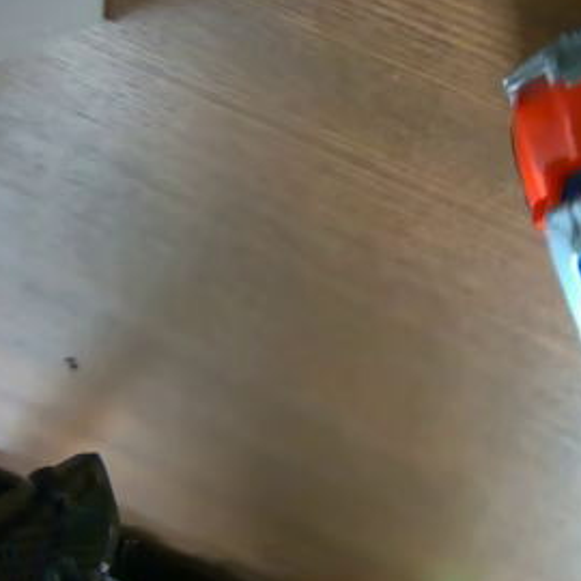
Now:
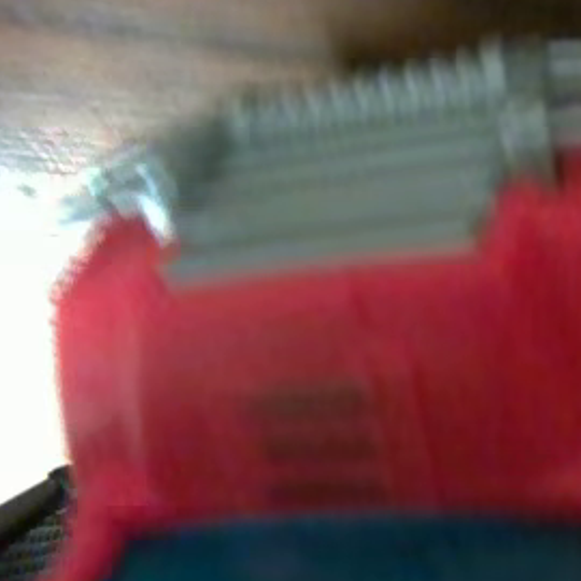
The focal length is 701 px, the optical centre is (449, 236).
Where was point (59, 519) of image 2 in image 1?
on the gripper
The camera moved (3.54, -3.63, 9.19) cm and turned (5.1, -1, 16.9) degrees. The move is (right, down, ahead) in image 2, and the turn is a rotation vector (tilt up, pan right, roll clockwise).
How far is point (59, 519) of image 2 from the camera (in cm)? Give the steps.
In image 1: it moves with the camera, so can't triangulate
Estimated depth ~ 7.8 cm
